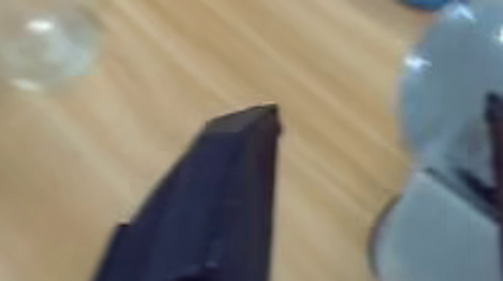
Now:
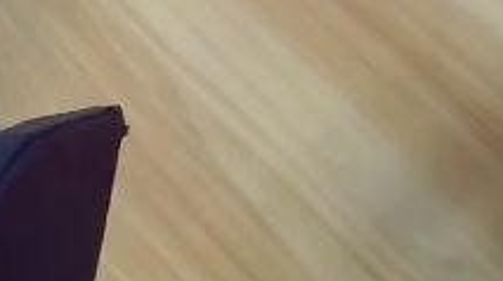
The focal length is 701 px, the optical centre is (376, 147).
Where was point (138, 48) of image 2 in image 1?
out of view
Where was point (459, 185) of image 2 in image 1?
out of view
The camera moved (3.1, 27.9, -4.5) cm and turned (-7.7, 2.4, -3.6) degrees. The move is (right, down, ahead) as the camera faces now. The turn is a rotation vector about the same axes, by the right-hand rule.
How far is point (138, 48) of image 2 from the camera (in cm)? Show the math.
In image 1: out of view, so can't triangulate
Depth ≈ 37.1 cm
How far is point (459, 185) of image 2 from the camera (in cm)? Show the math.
In image 1: out of view, so can't triangulate
Depth ≈ 32.6 cm
